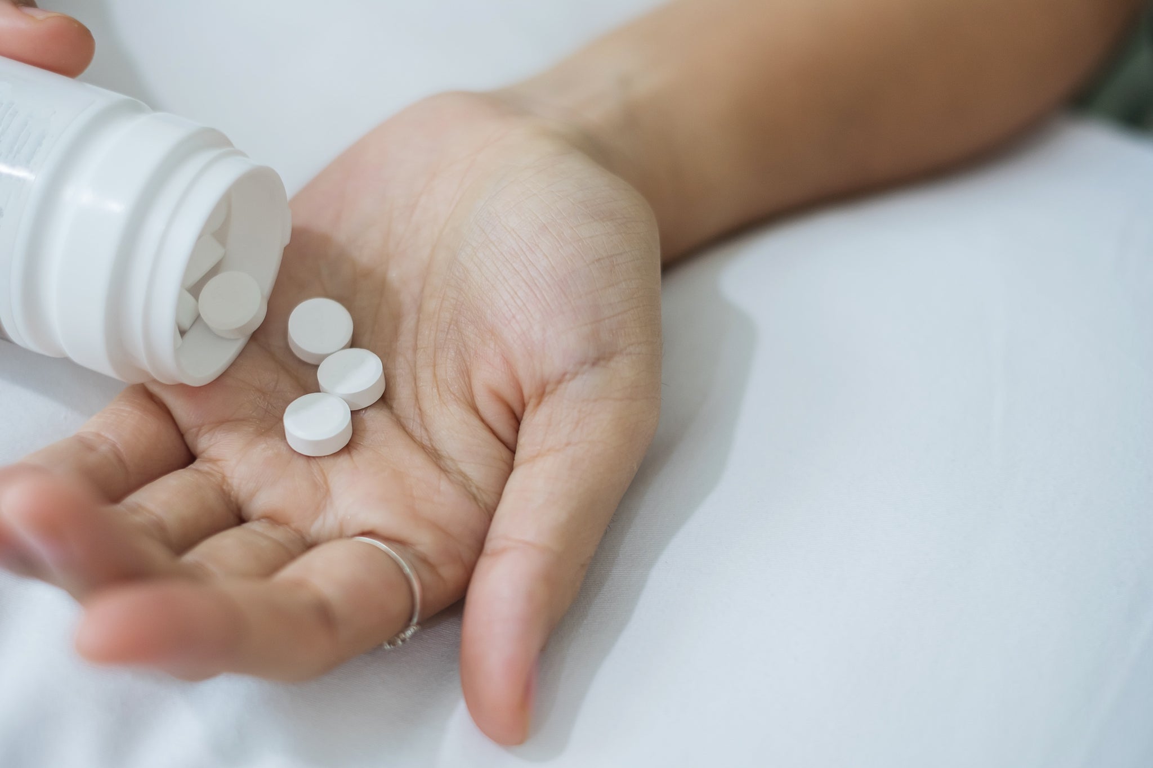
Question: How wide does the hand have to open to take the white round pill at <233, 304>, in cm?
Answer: The physical width of the white round pill at <233, 304> comes out to 1.1 centimetres.

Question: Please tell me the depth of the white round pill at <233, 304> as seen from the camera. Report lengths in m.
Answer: The range from the camera to the white round pill at <233, 304> is 0.196 metres.

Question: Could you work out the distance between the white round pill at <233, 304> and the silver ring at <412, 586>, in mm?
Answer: As the crow flies, the white round pill at <233, 304> to the silver ring at <412, 586> is 62 millimetres.

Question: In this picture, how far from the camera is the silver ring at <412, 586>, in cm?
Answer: The depth of the silver ring at <412, 586> is 17.1 centimetres.

